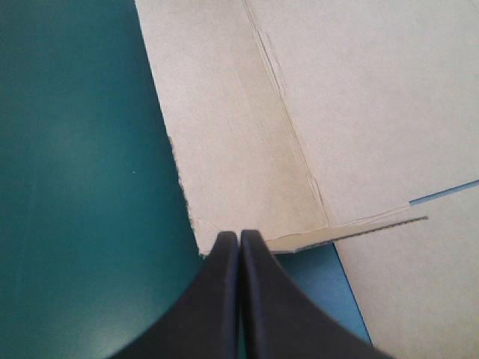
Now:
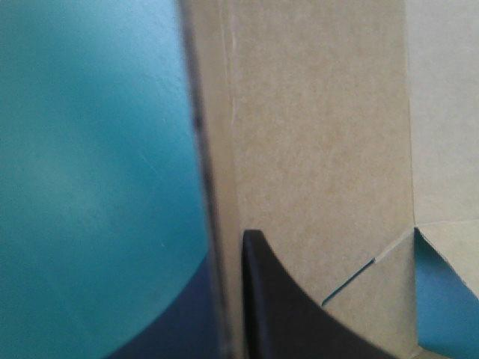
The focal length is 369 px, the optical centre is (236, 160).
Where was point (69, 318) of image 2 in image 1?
[37, 56]
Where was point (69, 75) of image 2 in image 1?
out of view
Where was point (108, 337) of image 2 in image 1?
[65, 82]
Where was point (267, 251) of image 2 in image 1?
on the gripper
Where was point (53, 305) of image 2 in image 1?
[28, 40]
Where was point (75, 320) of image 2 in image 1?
[41, 58]
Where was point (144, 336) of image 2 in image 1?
on the gripper
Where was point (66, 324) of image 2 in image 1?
[31, 59]
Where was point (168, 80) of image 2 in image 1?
out of view
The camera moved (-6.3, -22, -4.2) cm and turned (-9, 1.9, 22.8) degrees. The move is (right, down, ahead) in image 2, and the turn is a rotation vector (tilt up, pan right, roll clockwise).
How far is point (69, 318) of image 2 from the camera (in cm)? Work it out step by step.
Match in image 1: (37, 56)
Lens distortion: small
With the camera's turn undone = (37, 56) rotated by (9, -1.9, -22.8) degrees = (-26, 84)
Disparity in y = 84 − 318 = -234 px
Pixels from centre = 84 − 160 = -76 px
Depth = (focal length × move down − pixels from centre × move ahead) ÷ disparity = (369 × (-22) − (-76) × (-4.2)) ÷ (-234) = (-8118 − 319.2) ÷ (-234) = -8437.2 ÷ (-234) = 36.1 cm
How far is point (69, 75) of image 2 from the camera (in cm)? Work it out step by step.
Match in image 1: out of view, so can't triangulate
Depth ≈ 39.5 cm
